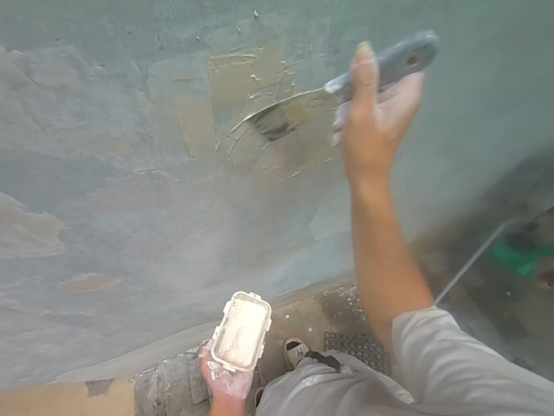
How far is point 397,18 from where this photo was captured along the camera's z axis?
247 millimetres

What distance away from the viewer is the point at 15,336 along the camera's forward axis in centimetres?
56.2

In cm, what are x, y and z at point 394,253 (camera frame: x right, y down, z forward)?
(14.6, 5.7, 29.8)

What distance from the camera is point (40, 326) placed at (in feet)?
1.88

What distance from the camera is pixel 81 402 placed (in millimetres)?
1665

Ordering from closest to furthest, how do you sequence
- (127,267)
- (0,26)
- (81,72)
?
(0,26) < (81,72) < (127,267)

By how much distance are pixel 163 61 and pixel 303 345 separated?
1.44 m

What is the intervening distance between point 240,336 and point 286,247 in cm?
25.4

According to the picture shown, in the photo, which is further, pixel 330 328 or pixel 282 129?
pixel 330 328

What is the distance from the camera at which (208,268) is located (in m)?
0.62

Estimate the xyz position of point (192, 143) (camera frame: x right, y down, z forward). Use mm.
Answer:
(-101, -77, 285)

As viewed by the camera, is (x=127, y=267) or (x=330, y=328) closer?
(x=127, y=267)

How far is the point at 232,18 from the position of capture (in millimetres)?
200

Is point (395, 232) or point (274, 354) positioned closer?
point (395, 232)

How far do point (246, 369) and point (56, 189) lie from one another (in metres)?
0.43

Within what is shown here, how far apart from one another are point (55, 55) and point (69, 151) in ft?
0.32

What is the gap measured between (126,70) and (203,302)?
772mm

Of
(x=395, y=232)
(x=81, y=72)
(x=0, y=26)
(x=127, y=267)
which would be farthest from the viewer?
(x=127, y=267)

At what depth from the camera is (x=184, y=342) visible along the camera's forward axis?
160.8cm

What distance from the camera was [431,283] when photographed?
1482mm

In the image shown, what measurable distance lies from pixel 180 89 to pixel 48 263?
37.1cm

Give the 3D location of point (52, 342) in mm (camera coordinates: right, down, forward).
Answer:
(-646, 387, 689)

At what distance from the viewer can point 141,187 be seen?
316mm
